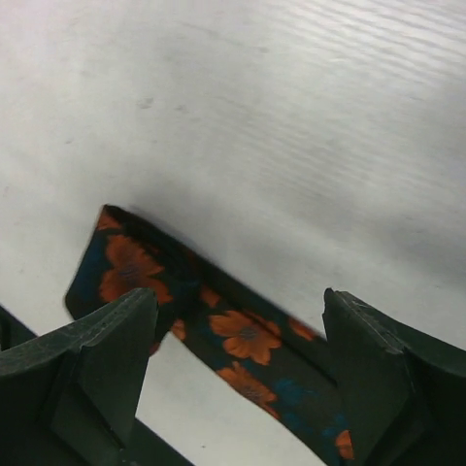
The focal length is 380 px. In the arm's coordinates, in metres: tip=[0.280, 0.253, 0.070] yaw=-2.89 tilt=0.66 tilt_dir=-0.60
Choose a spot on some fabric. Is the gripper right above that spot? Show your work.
Fabric: at (272, 358)
Going straight down, the gripper lands at: (294, 222)
Error right in the picture ≈ -0.004 m
Error up in the picture ≈ -0.084 m
Picture right, in the arm's axes = (cos(yaw), sin(yaw)) = (cos(-2.89), sin(-2.89)) = (-0.969, -0.249)
Picture up, in the arm's axes = (-sin(yaw), cos(yaw)) = (0.249, -0.969)
Move = error right × picture right + error up × picture up = -0.004 × (-0.969, -0.249) + (-0.084) × (0.249, -0.969) = (-0.017, 0.082) m
Target = tip + move = (0.280, 0.253) + (-0.017, 0.082) = (0.263, 0.335) m
Length of the move = √((-0.017)² + 0.082²) = 0.084 m
Lined up (within 0.02 m)? 0.084 ≥ 0.02, so no
